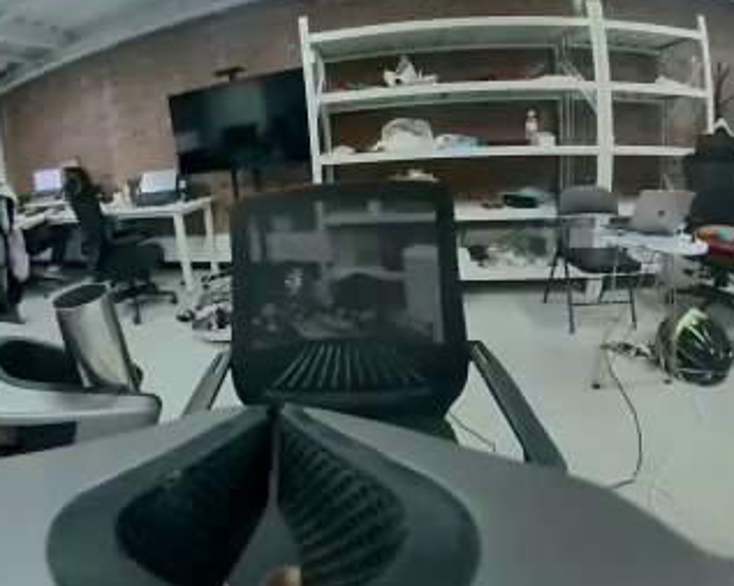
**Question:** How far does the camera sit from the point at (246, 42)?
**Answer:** 2.67 meters

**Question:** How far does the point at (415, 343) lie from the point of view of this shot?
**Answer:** 0.76 meters

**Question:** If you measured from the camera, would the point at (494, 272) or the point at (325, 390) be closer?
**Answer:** The point at (325, 390)

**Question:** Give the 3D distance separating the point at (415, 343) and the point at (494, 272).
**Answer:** 2.13 meters

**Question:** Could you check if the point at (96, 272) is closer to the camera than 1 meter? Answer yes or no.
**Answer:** No

